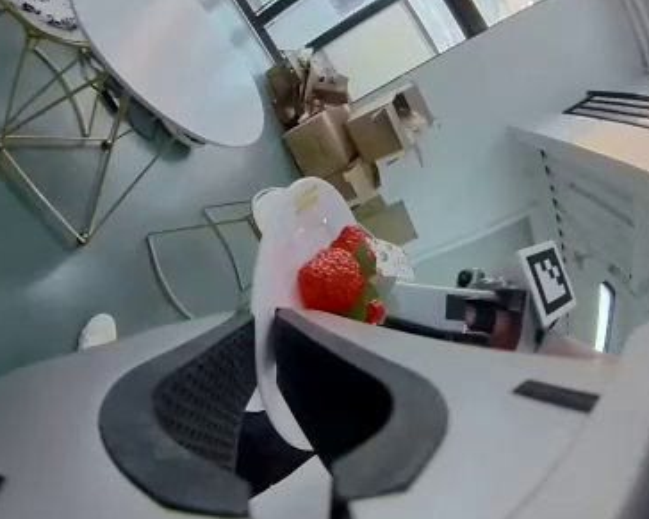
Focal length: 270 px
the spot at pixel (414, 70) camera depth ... 267.8 centimeters
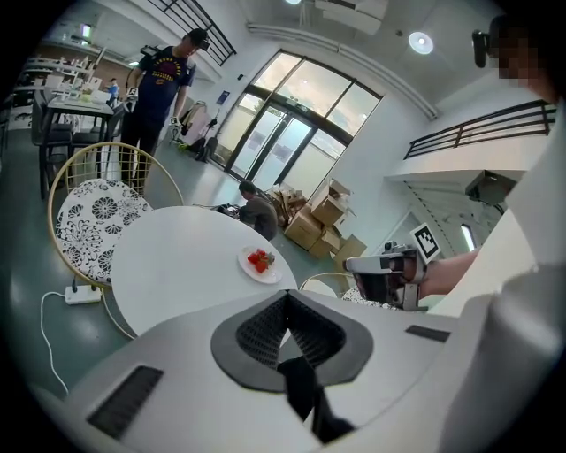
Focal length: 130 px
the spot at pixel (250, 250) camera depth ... 43.0 centimeters
